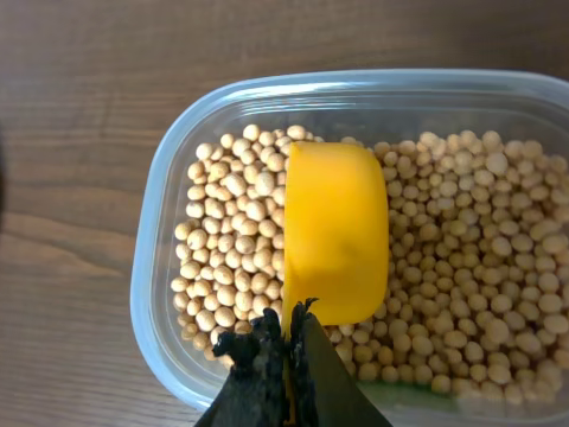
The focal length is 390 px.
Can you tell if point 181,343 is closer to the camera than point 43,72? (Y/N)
Y
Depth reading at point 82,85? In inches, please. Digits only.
9.7
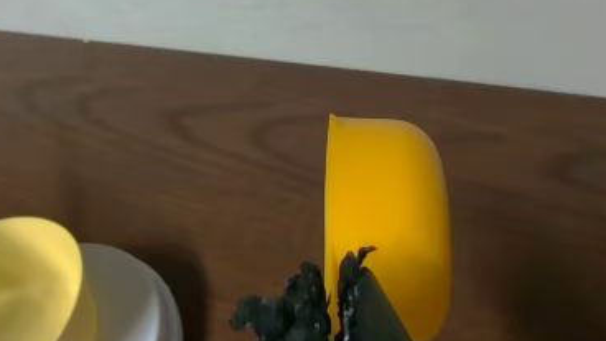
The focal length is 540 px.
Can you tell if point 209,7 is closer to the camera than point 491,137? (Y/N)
N
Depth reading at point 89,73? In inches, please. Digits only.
22.9
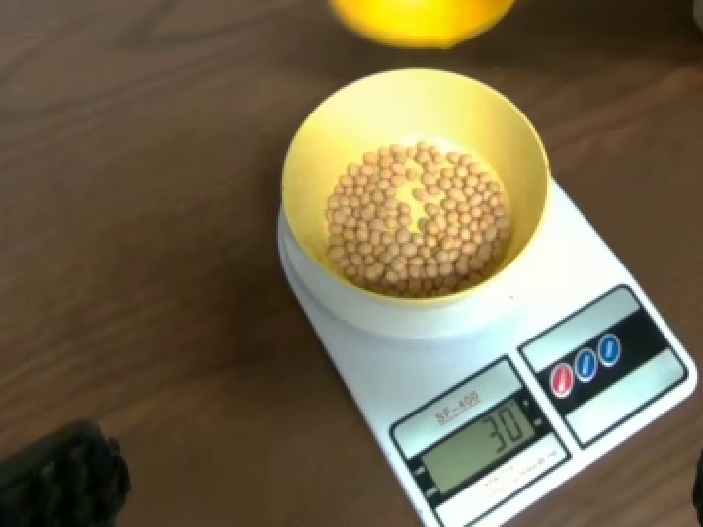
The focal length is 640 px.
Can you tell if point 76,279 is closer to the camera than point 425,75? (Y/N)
N
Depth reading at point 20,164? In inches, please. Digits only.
16.2
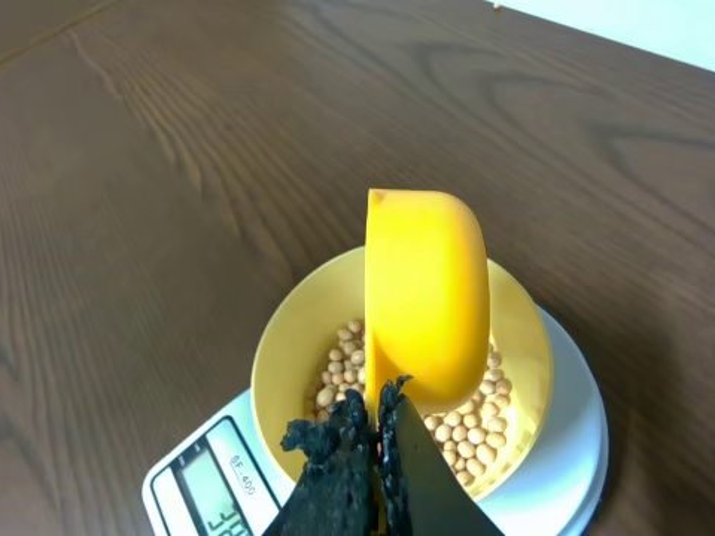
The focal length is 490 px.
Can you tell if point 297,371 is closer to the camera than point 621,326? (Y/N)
Y
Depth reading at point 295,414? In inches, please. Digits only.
8.4
